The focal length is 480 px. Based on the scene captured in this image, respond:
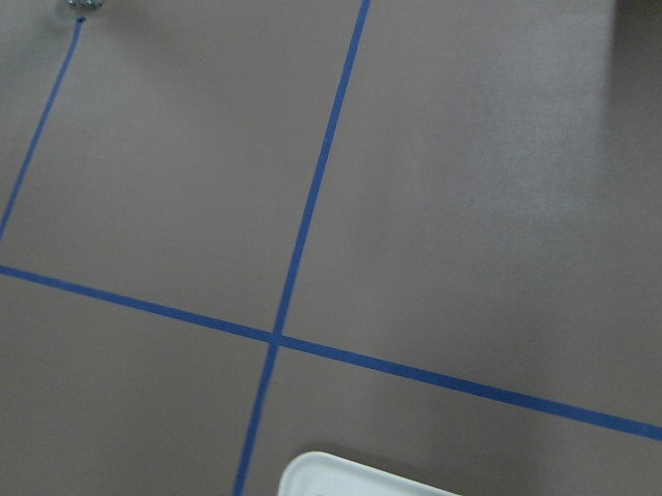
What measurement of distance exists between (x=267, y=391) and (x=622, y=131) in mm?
398

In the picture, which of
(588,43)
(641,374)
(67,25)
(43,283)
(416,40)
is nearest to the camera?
(641,374)

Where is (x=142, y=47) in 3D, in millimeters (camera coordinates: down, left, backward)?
(-258, 244, -615)

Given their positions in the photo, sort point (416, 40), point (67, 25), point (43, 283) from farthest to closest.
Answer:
point (67, 25) > point (43, 283) > point (416, 40)

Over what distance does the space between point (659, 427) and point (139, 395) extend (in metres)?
0.459

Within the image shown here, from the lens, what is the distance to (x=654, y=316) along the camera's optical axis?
37.7cm

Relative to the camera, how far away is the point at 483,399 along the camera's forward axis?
0.395 metres

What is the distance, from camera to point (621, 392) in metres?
0.370

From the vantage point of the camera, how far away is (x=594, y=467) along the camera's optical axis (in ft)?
1.184

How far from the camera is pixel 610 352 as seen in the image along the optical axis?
0.379 m

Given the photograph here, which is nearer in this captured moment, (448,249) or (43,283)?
(448,249)

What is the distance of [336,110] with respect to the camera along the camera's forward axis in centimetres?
51.2

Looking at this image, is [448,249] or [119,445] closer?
[448,249]

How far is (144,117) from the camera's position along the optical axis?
1.912 feet

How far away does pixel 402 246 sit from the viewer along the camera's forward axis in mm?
450

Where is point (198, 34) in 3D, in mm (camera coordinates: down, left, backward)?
(-264, 166, -595)

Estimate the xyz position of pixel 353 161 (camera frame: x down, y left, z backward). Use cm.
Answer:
(-8.7, -2.2, -48.9)

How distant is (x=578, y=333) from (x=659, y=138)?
186mm

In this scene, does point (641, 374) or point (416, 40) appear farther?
point (416, 40)

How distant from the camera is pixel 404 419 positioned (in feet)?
1.337

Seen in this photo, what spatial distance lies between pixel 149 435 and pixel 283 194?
0.900 feet

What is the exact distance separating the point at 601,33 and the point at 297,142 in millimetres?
314
